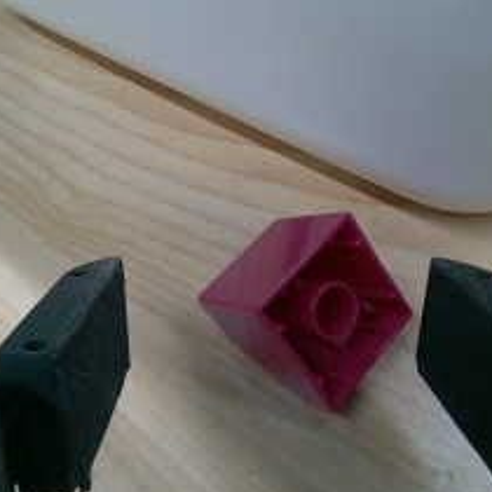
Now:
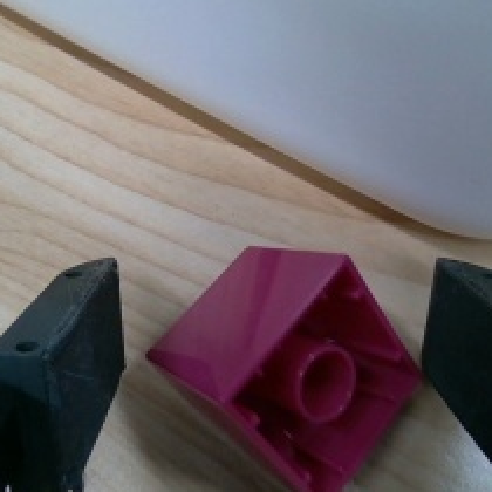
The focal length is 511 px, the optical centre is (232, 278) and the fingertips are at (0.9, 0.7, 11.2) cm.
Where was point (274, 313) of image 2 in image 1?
[292, 257]
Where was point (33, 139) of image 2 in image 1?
[104, 147]
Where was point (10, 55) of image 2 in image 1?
[84, 83]
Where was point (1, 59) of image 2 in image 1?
[77, 87]
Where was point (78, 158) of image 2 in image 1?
[140, 161]
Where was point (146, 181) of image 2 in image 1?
[195, 177]
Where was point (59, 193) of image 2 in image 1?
[126, 188]
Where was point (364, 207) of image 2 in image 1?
[371, 193]
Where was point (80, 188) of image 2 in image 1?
[142, 184]
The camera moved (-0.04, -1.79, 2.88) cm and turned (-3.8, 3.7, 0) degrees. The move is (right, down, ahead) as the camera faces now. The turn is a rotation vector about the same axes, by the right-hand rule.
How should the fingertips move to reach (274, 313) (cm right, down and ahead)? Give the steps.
Same point in image 1: (292, 257)
Lens distortion: small
Without the rotation = (292, 257) rotated by (3.8, -3.7, 0) degrees = (259, 223)
Disparity in y = 223 − 313 = -90 px
Pixels from centre = 223 − 278 = -55 px
Depth = (focal length × move down − pixels from centre × move ahead) / disparity = (511 × (-1.79) − (-55) × 2.88) / (-90) = (-914.69 − (-158.4)) / (-90) = -756.29 / (-90) = 8.4 cm
Right of the camera = (x − centre x) × depth / focal length = (274 − 232) × 8.4 / 511 = 0.7 cm
Down from the camera = (y − centre y) × depth / focal length = (313 − 278) × 8.4 / 511 = 0.6 cm
From the fingertips = (right, down, depth) − fingertips = (0.7, 0.6, 8.4) − (0.9, 0.7, 11.2) = (-0.2, -0.1, -2.8) cm
Between the fingers? maybe
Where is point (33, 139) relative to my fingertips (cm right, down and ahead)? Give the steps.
Same point in image 1: (104, 147)
Lens distortion: small
Without the rotation = (104, 147) rotated by (3.8, -3.7, 0) degrees = (65, 107)
Disparity in x = 65 − 33 = 32 px
Pixels from centre = 65 − 232 = -167 px
Depth = (focal length × move right − pixels from centre × move ahead) / disparity = (511 × (-0.04) − (-167) × 2.88) / 32 = (-20.44 − (-480.96)) / 32 = 460.52 / 32 = 14.4 cm
Right of the camera = (x − centre x) × depth / focal length = (33 − 232) × 14.4 / 511 = -5.6 cm
Down from the camera = (y − centre y) × depth / focal length = (139 − 278) × 14.4 / 511 = -3.9 cm
From the fingertips = (right, down, depth) − fingertips = (-5.6, -3.9, 14.4) − (0.9, 0.7, 11.2) = (-6.5, -4.6, 3.2) cm
Between the fingers? no
